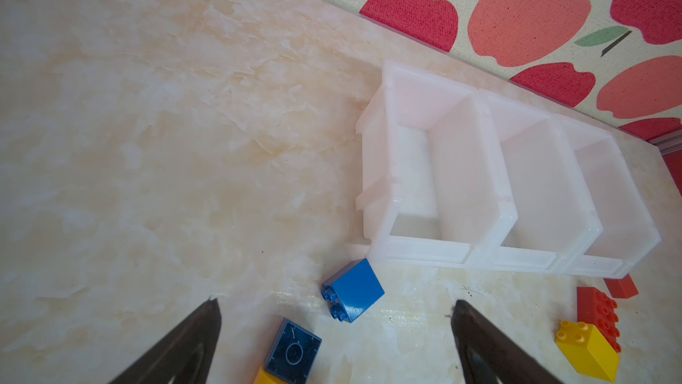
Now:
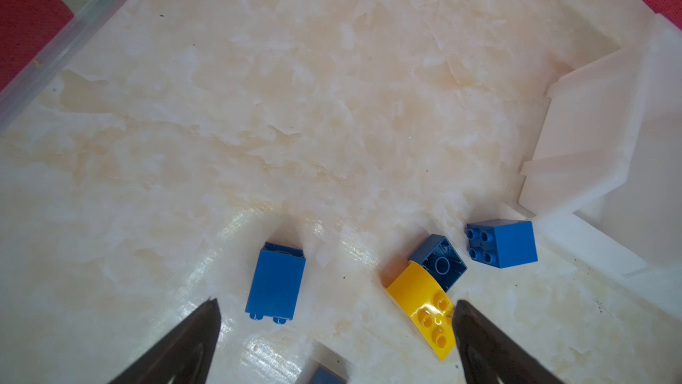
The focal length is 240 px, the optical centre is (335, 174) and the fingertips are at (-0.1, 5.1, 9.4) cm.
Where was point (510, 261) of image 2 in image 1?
[361, 308]
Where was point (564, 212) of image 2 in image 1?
[384, 237]
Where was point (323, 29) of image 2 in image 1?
[97, 159]
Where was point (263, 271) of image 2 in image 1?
out of view
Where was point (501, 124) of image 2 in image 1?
[325, 172]
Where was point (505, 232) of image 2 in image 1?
[343, 283]
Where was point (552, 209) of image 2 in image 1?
[375, 238]
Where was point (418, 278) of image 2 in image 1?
out of view
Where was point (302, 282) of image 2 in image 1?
out of view
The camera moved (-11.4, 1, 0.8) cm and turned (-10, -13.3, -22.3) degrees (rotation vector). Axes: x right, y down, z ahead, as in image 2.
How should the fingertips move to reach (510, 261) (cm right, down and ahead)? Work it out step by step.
Match in image 1: (361, 308)
Lens distortion: small
Corrected for the turn = (361, 308) rotated by (10, 13.3, 22.3) degrees = (370, 271)
Shift in x = 370 - 510 = -140 px
Pixels from centre = 370 - 335 = 35 px
Depth = (focal length × move right - pixels from centre × move ahead) / shift = (240 × (-11.4) - 35 × 0.8) / (-140) = (-2736 - 28) / (-140) = -2764 / (-140) = 19.7 cm
Right of the camera ≈ 14.4 cm
Down from the camera ≈ 6.8 cm
Offset = (right, down, depth) - fingertips = (14.4, 6.8, 19.7) - (-0.1, 5.1, 9.4) = (14.5, 1.7, 10.3) cm
Would closing now pinch that exact spot? no
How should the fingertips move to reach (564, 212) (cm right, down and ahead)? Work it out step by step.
Match in image 1: (384, 237)
Lens distortion: small
Corrected for the turn = (384, 237) rotated by (10, 13.3, 22.3) degrees = (420, 222)
Shift in x = 420 - 564 = -144 px
Pixels from centre = 420 - 335 = 85 px
Depth = (focal length × move right - pixels from centre × move ahead) / shift = (240 × (-11.4) - 85 × 0.8) / (-144) = (-2736 - 68) / (-144) = -2804 / (-144) = 19.5 cm
Right of the camera ≈ 18.8 cm
Down from the camera ≈ 2.9 cm
Offset = (right, down, depth) - fingertips = (18.8, 2.9, 19.5) - (-0.1, 5.1, 9.4) = (18.9, -2.2, 10.1) cm
Would closing now pinch that exact spot? no
